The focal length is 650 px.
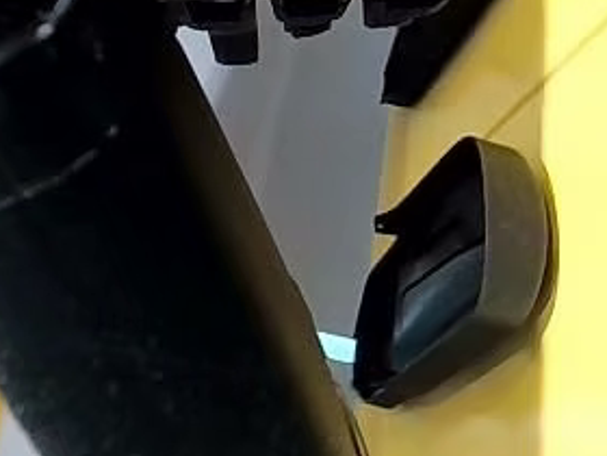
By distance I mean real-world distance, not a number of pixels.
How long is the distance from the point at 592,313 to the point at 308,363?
318mm

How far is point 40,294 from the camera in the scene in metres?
0.06

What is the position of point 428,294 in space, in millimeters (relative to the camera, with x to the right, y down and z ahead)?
(90, 46, 495)

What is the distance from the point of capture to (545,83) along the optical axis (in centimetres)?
46.1

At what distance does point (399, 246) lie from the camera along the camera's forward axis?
55.6cm

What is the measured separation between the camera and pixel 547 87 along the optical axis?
456 mm

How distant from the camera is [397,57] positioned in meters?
0.72

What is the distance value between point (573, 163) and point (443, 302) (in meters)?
0.13

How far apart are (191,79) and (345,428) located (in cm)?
4.9

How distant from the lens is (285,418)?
0.248 feet

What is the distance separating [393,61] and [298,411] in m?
0.69

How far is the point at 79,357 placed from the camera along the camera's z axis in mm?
65

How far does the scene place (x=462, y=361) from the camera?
43.3 cm

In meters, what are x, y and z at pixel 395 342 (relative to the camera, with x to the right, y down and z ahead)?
(0.071, 0.086, 0.528)

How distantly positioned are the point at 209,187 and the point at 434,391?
0.49 m

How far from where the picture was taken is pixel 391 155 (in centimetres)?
77.0

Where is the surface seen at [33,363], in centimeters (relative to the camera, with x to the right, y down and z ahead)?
(-2.7, 1.4, 6.5)
